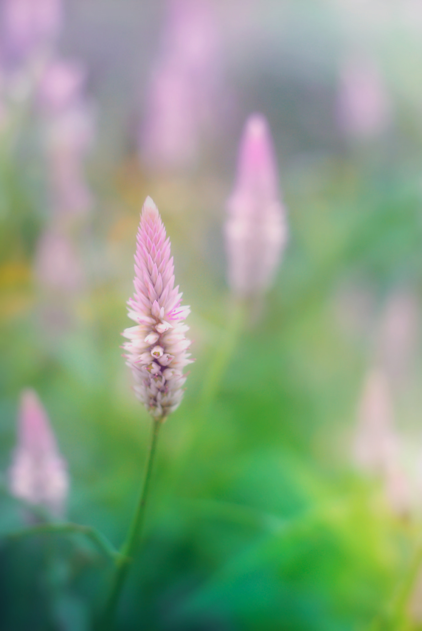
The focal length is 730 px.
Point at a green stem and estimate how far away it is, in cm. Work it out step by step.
Position in the image: (131, 534)
Endpoints: (106, 626), (161, 418)
Apparent span = sqrt((161 - 106)**2 + (626 - 418)**2) = 215 px
Physical span ~ 6.7 cm
Distance = focal length * physical span / apparent span = 730 * 6.7 / 215 = 22.7 cm
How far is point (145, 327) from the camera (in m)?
0.195
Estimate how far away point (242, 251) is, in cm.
29.3
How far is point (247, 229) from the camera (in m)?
0.290
